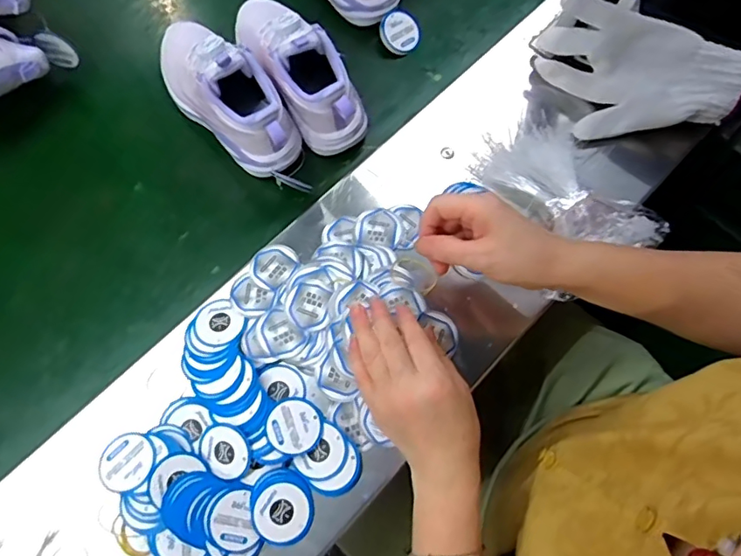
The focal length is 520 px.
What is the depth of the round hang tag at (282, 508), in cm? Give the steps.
Edge pixels: (282, 469), (282, 545)
Physical size across the view ≈ 6.3 cm
Size in the image = 545 − 469 = 76 px
Distance = focal length × physical size / size in the image = 520 × 6.3 / 76 = 43.1 cm
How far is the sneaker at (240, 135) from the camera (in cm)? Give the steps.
Edge pixels: (164, 33), (298, 158)
Physical size across the view ≈ 18.8 cm
Size in the image = √((298 − 164)² + (158 − 33)²) = 183 px
Distance = focal length × physical size / size in the image = 520 × 18.8 / 183 = 53.4 cm
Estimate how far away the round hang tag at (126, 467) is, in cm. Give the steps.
Edge pixels: (127, 433), (127, 492)
Physical size across the view ≈ 5.0 cm
Size in the image = 492 − 433 = 59 px
Distance = focal length × physical size / size in the image = 520 × 5.0 / 59 = 44.1 cm
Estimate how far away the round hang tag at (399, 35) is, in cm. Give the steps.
Edge pixels: (399, 9), (399, 56)
Physical size across the view ≈ 5.5 cm
Size in the image = 56 − 9 = 47 px
Distance = focal length × physical size / size in the image = 520 × 5.5 / 47 = 60.9 cm
